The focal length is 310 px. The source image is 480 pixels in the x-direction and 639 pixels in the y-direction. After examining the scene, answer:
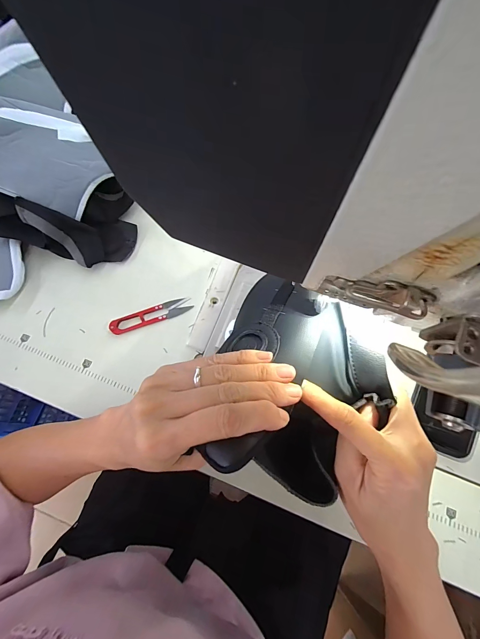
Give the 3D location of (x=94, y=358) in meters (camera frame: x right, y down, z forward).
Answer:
(-0.203, 0.054, 0.428)

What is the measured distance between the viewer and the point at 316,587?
0.444m

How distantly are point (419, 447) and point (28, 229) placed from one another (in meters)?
0.519

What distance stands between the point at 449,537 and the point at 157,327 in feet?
1.461

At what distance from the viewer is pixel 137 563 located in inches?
13.78

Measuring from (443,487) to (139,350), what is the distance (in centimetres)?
42.7

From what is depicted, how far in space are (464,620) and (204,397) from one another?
34.67 inches

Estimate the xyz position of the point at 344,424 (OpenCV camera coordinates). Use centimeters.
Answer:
(7.0, 7.1, 20.7)

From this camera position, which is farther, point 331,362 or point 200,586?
point 200,586

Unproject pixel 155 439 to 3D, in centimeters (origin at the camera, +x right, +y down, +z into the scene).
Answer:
(-5.0, 7.0, 18.0)

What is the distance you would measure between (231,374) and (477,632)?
0.866 m

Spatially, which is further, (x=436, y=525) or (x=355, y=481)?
(x=436, y=525)

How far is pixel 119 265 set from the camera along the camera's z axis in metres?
0.475

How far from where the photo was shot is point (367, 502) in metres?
0.208

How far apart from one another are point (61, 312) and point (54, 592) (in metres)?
0.322

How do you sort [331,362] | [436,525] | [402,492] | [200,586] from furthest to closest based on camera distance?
[200,586] → [436,525] → [331,362] → [402,492]

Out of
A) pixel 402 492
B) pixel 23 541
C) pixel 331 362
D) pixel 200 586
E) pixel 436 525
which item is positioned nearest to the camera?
pixel 402 492

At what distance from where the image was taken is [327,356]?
246 mm

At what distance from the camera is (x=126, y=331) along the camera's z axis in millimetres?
440

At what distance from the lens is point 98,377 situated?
421 millimetres

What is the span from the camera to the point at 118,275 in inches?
18.53

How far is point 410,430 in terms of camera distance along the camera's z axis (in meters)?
0.208

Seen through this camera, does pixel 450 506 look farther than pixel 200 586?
No
